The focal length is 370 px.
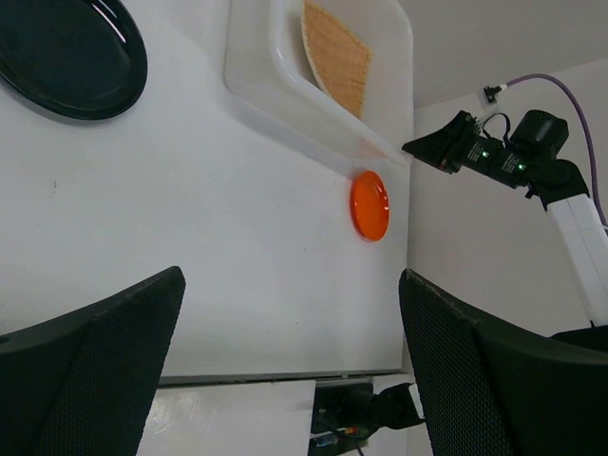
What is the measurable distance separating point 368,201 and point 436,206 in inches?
10.87

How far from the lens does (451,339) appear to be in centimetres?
9.3

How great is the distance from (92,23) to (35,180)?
16.4cm

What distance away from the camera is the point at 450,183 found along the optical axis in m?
0.963

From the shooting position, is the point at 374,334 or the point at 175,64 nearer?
the point at 175,64

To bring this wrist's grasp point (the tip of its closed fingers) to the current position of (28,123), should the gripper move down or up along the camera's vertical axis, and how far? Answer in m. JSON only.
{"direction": "up", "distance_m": 0.112}

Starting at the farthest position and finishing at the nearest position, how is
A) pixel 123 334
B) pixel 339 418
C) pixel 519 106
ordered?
pixel 519 106
pixel 339 418
pixel 123 334

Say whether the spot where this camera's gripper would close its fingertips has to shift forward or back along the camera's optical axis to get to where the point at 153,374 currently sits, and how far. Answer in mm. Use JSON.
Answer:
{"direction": "back", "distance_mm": 30}

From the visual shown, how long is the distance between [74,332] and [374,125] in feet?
2.343

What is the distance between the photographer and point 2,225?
305 millimetres

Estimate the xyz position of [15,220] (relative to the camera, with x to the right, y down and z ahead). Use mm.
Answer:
(-244, -9, 312)

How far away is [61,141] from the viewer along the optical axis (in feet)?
1.128

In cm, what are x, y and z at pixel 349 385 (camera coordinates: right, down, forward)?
(8.4, 28.5, 68.9)

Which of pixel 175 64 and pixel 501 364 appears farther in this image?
pixel 175 64

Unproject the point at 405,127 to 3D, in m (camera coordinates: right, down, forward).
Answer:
(0.190, -0.194, 0.698)

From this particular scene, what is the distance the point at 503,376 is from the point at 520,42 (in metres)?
0.951

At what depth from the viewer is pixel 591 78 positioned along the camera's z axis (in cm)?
82.3

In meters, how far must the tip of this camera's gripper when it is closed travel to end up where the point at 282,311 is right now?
0.433

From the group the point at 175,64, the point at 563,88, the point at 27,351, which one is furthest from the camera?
the point at 563,88

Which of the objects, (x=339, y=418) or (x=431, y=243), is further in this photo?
(x=431, y=243)

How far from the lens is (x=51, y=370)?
72 mm

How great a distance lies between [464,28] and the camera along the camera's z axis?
2.569 ft

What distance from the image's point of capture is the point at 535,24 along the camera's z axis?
0.747m

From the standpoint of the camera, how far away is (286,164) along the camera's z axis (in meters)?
0.599

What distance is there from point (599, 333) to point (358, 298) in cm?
38.9

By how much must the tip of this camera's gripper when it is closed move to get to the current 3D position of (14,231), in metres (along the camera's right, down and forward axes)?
(-0.238, -0.017, 0.162)

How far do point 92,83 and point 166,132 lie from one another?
0.092m
